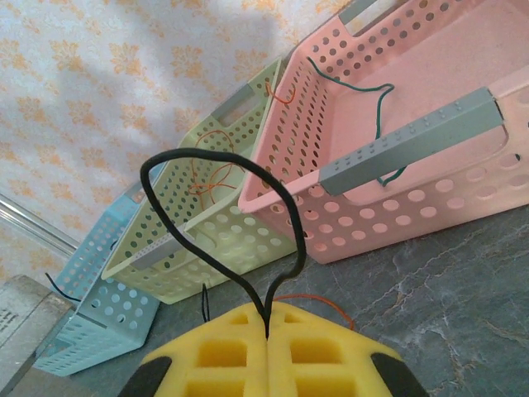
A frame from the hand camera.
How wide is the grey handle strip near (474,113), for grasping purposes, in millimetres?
It's about 16 millimetres across.

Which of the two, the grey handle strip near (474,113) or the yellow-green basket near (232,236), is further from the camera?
It would be the yellow-green basket.

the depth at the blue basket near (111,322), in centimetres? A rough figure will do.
Close to 33 centimetres.

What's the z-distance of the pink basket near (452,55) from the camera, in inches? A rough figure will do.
12 inches or so.

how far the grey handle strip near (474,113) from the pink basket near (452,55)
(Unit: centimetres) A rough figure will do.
22 centimetres or so.

